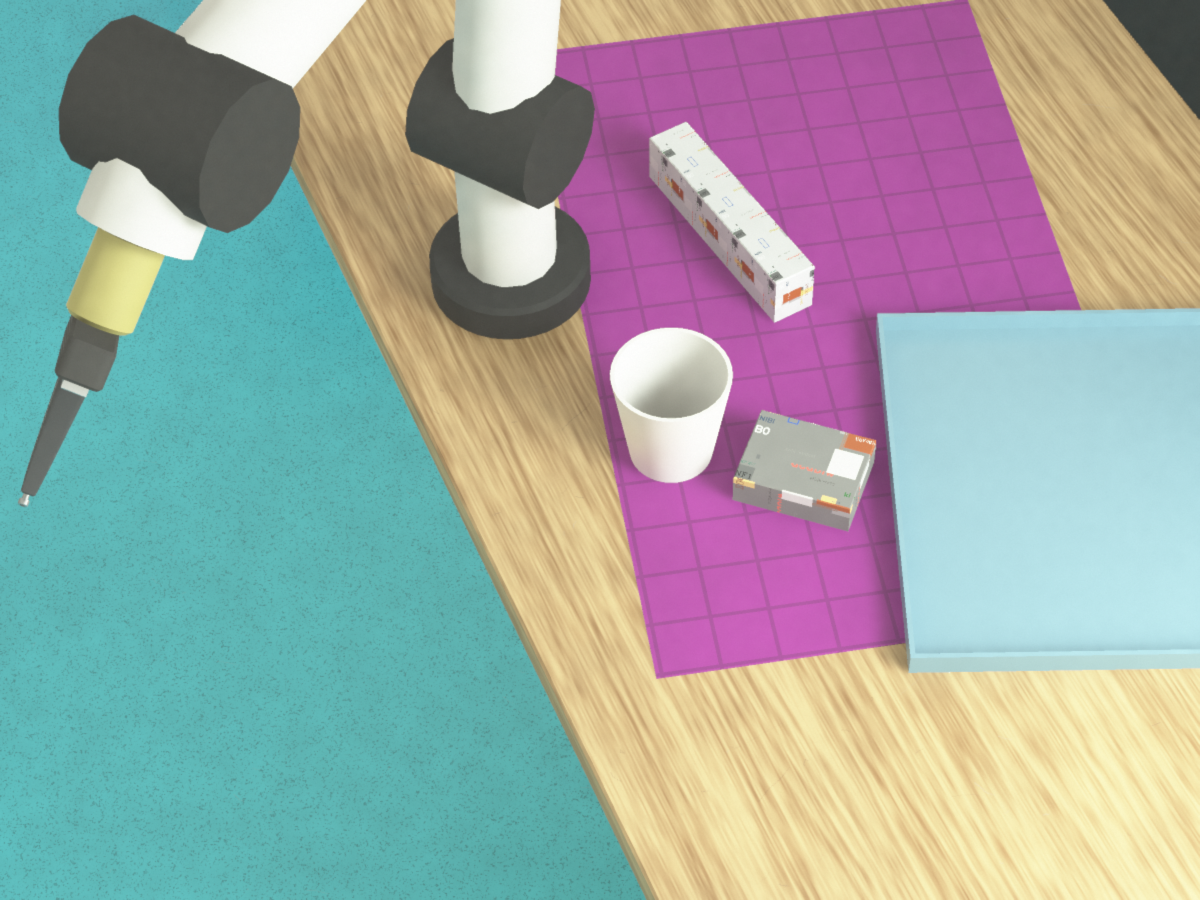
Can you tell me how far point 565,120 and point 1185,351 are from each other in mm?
504

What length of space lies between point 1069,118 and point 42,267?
1504 millimetres

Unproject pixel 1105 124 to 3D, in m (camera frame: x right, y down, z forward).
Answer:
(0.412, -0.265, 2.082)

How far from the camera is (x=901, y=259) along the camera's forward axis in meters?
1.994

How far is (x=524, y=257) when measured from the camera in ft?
6.282

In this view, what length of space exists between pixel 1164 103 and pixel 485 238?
1.956ft

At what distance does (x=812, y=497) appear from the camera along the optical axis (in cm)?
181.8

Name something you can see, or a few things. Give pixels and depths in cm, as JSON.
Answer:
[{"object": "box", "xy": [804, 470], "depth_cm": 183.3}]

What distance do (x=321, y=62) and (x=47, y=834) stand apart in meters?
0.947

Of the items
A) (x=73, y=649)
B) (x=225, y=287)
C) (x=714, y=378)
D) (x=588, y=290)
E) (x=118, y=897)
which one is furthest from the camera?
(x=225, y=287)

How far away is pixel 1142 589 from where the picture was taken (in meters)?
1.793

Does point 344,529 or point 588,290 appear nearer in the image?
point 588,290

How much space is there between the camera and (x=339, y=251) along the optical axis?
2014 mm

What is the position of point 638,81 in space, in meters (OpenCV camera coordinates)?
(0.032, -0.306, 2.122)

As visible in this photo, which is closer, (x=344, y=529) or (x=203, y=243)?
(x=344, y=529)

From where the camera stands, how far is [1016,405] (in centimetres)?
189.7

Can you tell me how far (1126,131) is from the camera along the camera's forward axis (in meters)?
2.076

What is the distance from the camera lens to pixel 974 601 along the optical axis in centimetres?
178.9
